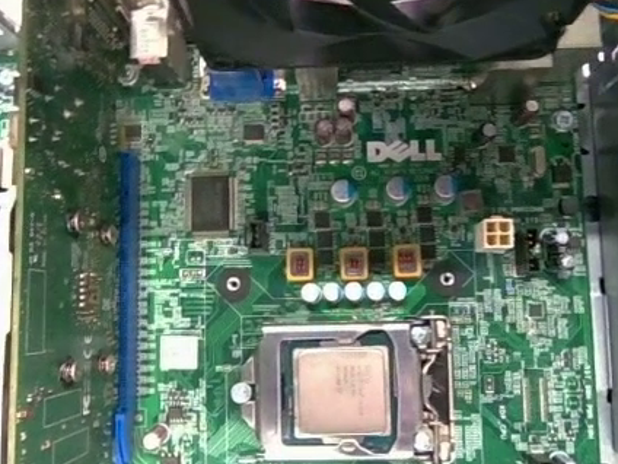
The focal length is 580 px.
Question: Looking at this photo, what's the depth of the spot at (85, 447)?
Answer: 16.3 centimetres

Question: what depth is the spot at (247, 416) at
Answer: 19.7 centimetres

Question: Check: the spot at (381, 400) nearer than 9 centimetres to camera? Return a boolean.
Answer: false

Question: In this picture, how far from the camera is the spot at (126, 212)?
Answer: 20.0 centimetres

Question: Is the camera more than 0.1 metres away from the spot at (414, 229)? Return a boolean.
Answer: true

